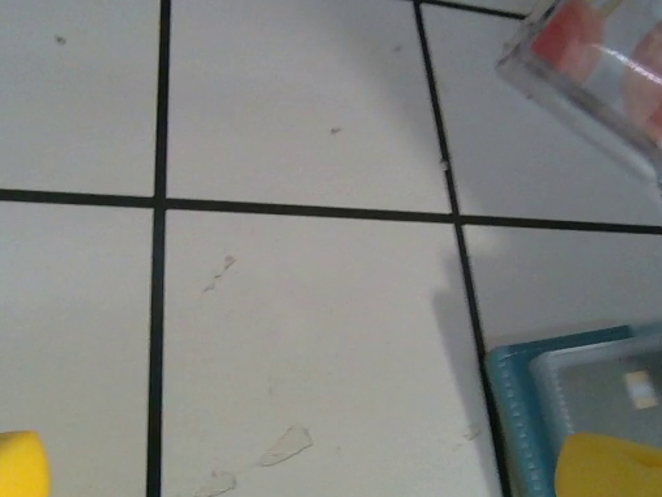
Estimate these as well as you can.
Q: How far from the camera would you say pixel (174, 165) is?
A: Approximately 15.7 centimeters.
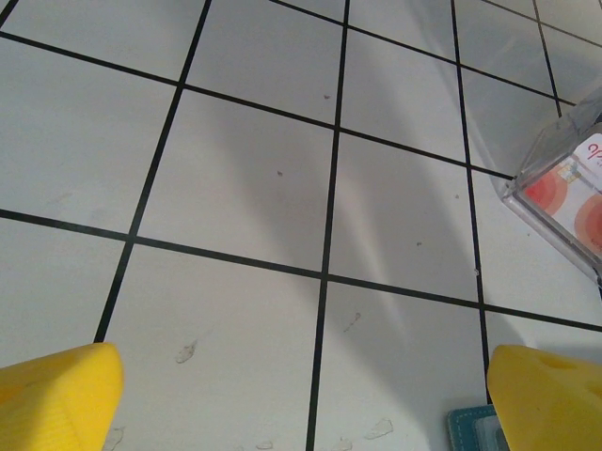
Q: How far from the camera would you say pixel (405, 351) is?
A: Approximately 19.7 centimeters.
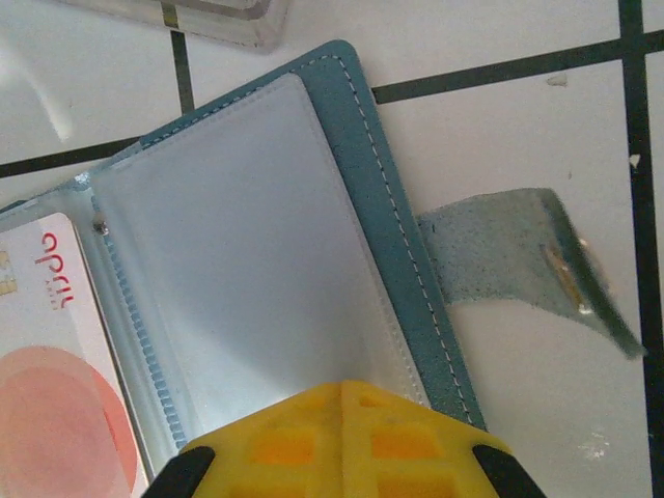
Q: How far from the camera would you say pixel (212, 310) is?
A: Approximately 10.7 centimeters.
